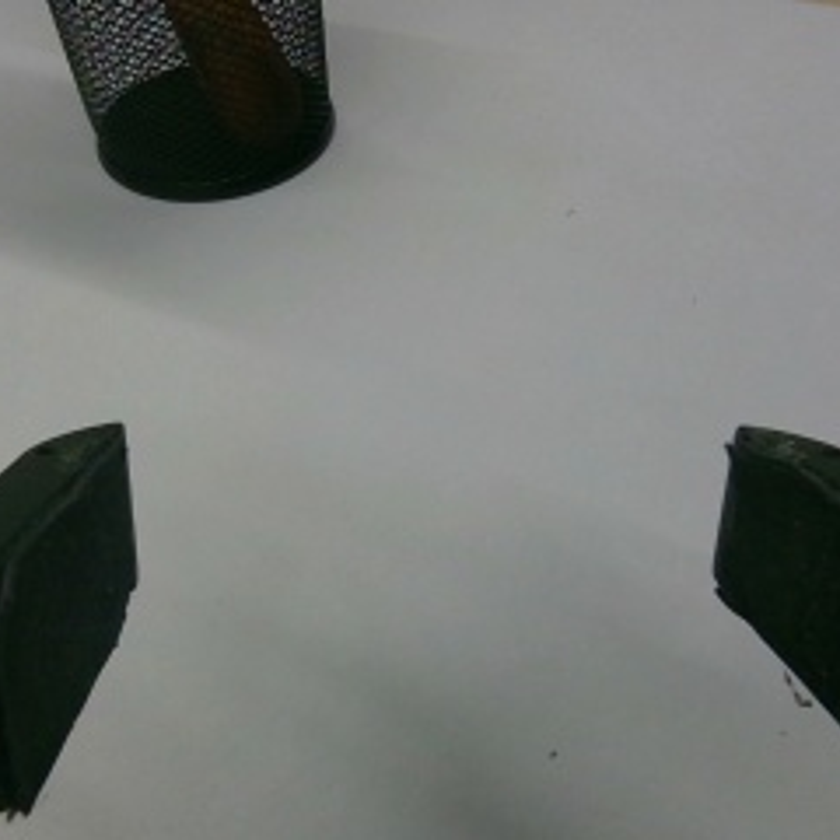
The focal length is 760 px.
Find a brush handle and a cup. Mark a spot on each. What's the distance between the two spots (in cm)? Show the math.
Brush handle: at (232, 61), depth ≈ 21.8 cm
Cup: at (197, 96), depth ≈ 22.2 cm
Offset in the image plane ≈ 1.4 cm
Depth offset = 22.2 − 21.8 = 0.4 cm
Straight-line distance = √(offset in the image plane² + depth offset²) = √(1.4² + 0.4²) = 1.5 cm
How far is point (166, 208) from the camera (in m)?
0.24
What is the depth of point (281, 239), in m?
0.23
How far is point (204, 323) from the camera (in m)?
0.21
